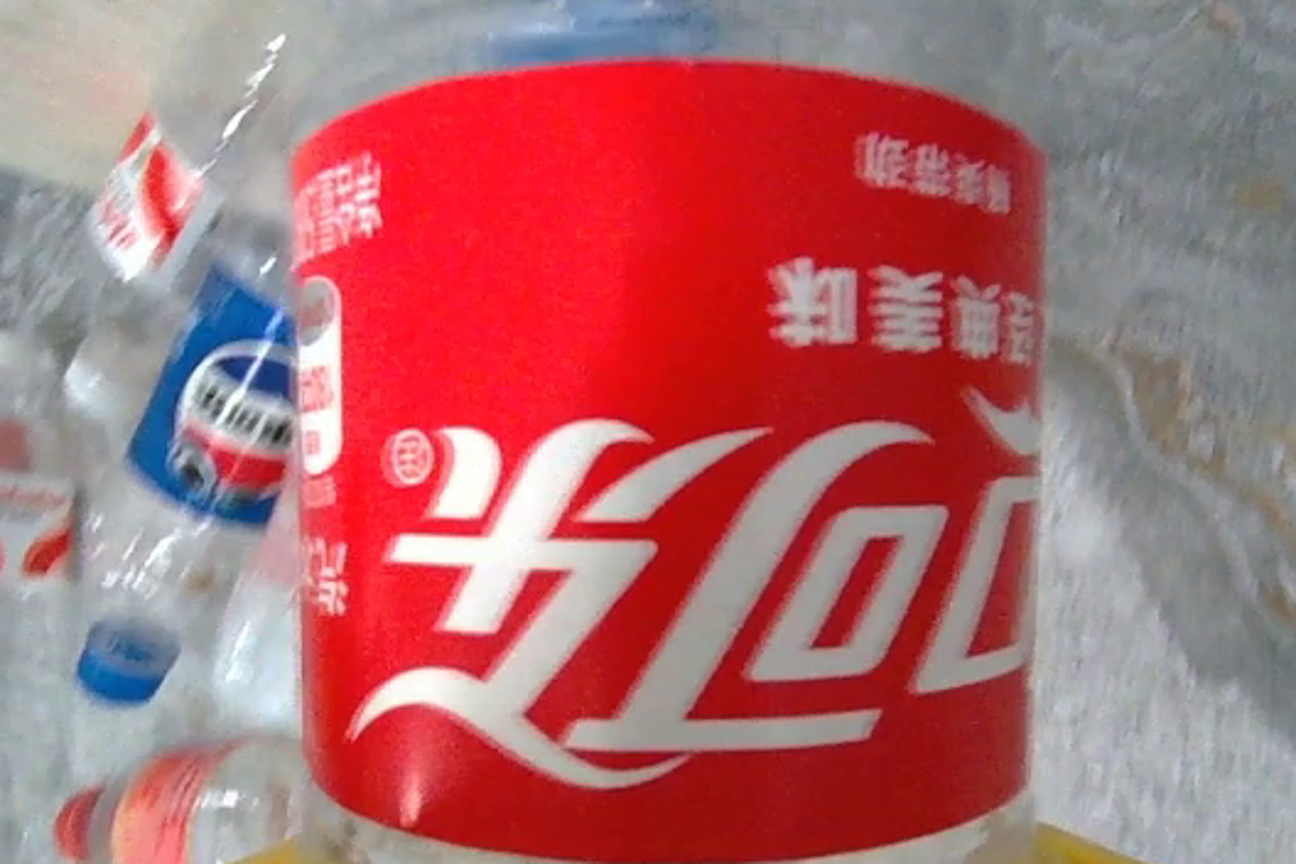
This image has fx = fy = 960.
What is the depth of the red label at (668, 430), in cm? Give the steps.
Physical span ≈ 4.5 cm
Edge pixels: (668, 65), (668, 862)
Span in pixels = 862 − 65 = 797 px
Depth = focal length × physical span ÷ span in pixels = 960 × 4.5 ÷ 797 = 5.4 cm
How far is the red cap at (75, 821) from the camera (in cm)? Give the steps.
Physical span ≈ 2.4 cm
Edge pixels: (68, 859), (81, 791)
Span in pixels = √((81 − 68)² + (859 − 791)²) = 69 px
Depth = focal length × physical span ÷ span in pixels = 960 × 2.4 ÷ 69 = 33.4 cm
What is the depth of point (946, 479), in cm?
5.9
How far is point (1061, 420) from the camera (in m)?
0.203
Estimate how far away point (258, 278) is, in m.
0.294
